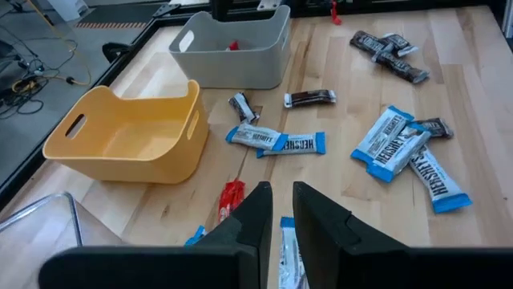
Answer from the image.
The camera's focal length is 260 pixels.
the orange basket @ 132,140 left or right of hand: Left.
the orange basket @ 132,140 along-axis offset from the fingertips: 31.1 centimeters.
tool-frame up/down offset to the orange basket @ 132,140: Down by 8.1 centimeters.
